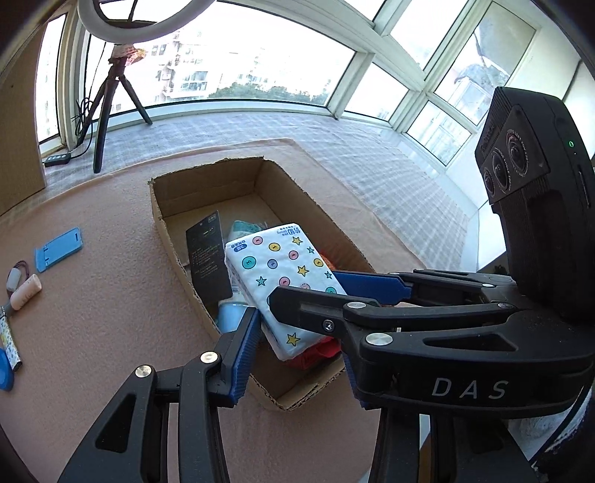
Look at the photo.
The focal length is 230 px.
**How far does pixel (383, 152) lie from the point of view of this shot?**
780 millimetres.

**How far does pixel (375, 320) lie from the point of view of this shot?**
66 millimetres.

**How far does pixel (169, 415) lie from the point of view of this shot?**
138 millimetres.

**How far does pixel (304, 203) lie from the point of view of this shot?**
281 millimetres.

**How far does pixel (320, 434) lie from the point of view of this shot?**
173 millimetres.

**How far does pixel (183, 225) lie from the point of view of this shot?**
253 millimetres.

